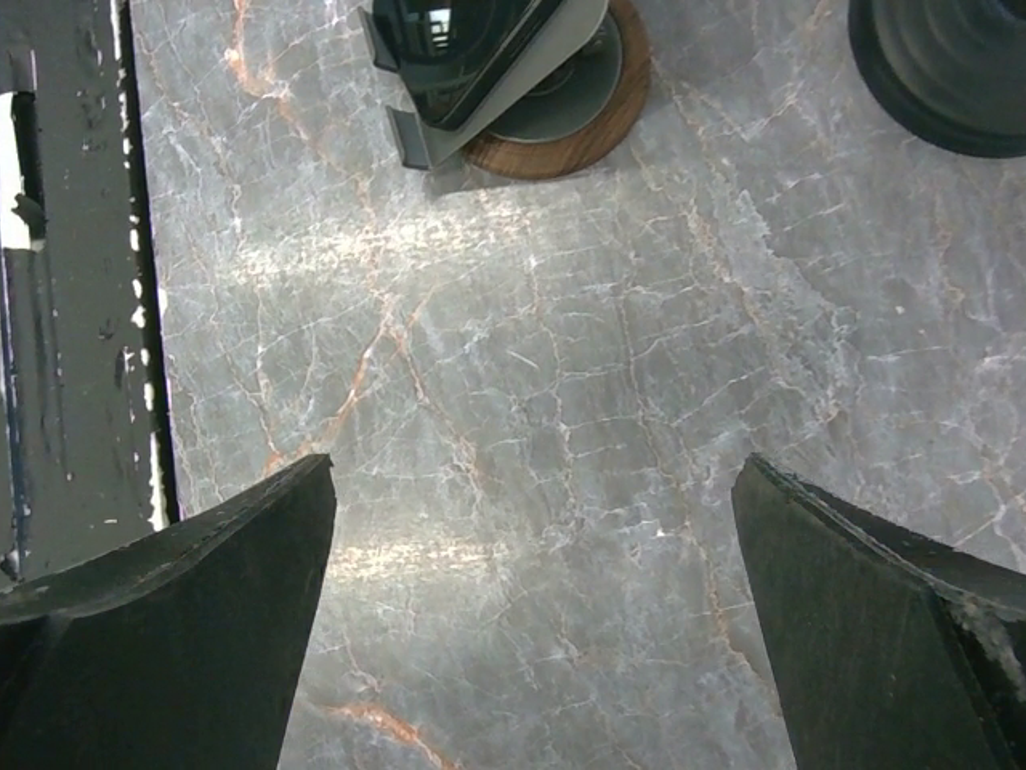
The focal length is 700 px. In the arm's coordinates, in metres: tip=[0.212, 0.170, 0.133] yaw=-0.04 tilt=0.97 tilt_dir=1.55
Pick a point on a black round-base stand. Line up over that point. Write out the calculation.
Black round-base stand: pixel (994, 72)
Going straight down, the gripper lands at: (547, 454)
Gap right in the image ≈ 0.170 m
Gap up in the image ≈ 0.144 m
Image right, in the arm's axes = (cos(yaw), sin(yaw)) = (cos(-0.04), sin(-0.04)) = (0.999, -0.040)
Image up, in the arm's axes = (-sin(yaw), cos(yaw)) = (0.040, 0.999)
Move = gap right · image right + gap up · image up = 0.170 · (0.999, -0.040) + 0.144 · (0.040, 0.999) = (0.176, 0.137) m
New position = tip + move = (0.212, 0.170) + (0.176, 0.137) = (0.388, 0.307) m
Length of the move = √(0.176² + 0.137²) = 0.223 m
Lined up before moving (within 0.02 m)? 0.223 ≥ 0.02, so no
